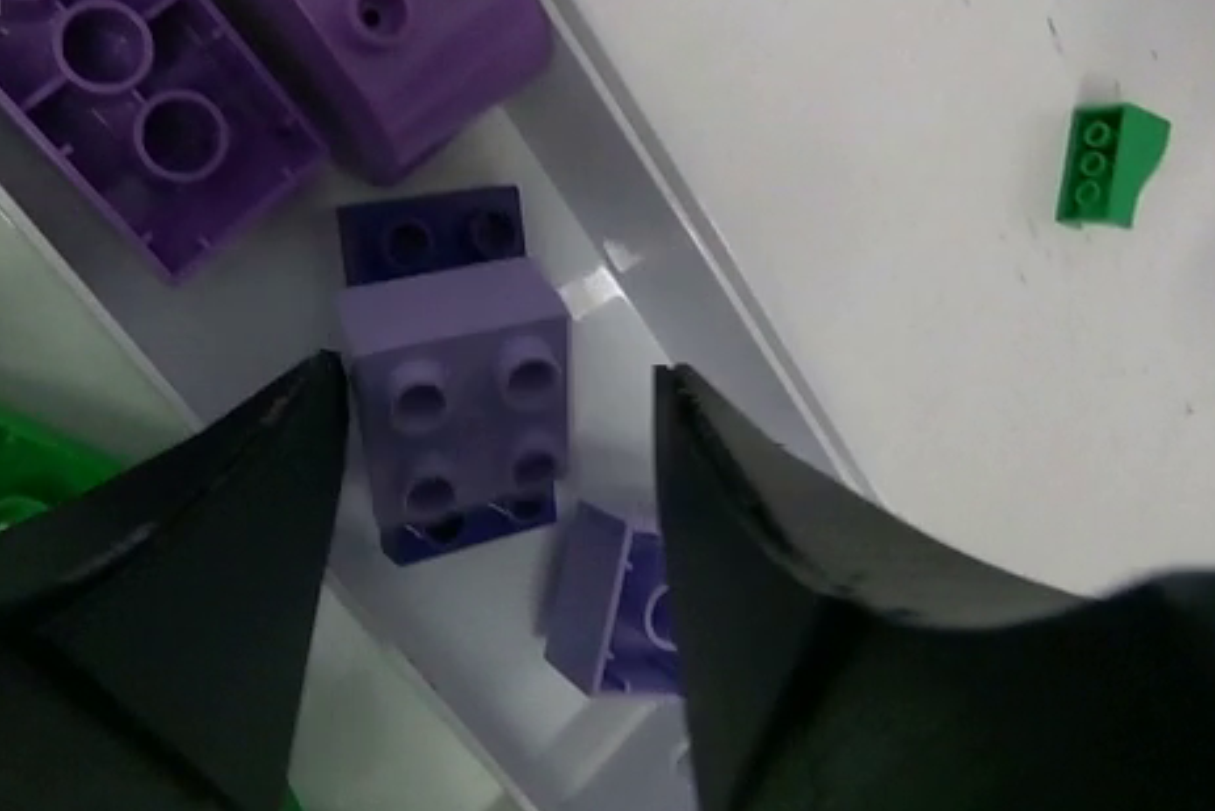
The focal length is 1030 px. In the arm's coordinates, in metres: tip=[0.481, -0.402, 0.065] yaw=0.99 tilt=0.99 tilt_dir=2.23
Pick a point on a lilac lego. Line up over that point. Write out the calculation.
Lilac lego: at (460, 408)
Spot straight below the gripper: (496, 377)
Gap right in the picture ≈ -0.004 m
Gap up in the picture ≈ -0.005 m
Picture right, in the arm's axes = (cos(yaw), sin(yaw)) = (cos(0.99), sin(0.99)) = (0.549, 0.836)
Picture up, in the arm's axes = (-sin(yaw), cos(yaw)) = (-0.836, 0.549)
Move = gap right × picture right + gap up × picture up = -0.004 × (0.549, 0.836) + (-0.005) × (-0.836, 0.549) = (0.002, -0.006) m
Goal = tip + move = (0.481, -0.402) + (0.002, -0.006) = (0.483, -0.408) m
Distance to move = √(0.002² + (-0.006)²) = 0.006 m
Lined up already (within 0.02 m)? 0.006 < 0.02, so yes
